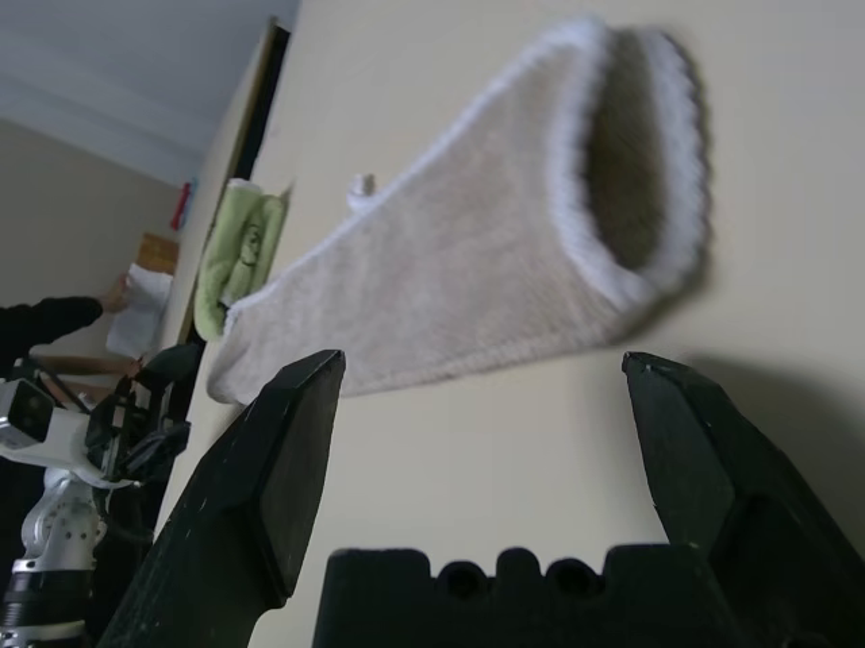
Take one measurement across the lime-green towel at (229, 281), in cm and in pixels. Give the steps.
True size ≈ 17.7 cm
Edge pixels: (211, 339), (260, 188)
Apparent size = √((260 - 211)² + (339 - 188)²) = 159 px
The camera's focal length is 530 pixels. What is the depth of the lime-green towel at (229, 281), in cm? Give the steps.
Distance from the camera = focal length × true size / apparent size = 530 × 17.7 / 159 = 59.0 cm
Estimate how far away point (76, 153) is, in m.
2.334
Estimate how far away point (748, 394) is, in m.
0.120
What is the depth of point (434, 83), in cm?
32.9
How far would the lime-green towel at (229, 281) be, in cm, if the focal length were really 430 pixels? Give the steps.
Distance from the camera = focal length × true size / apparent size = 430 × 17.7 / 159 = 47.9 cm
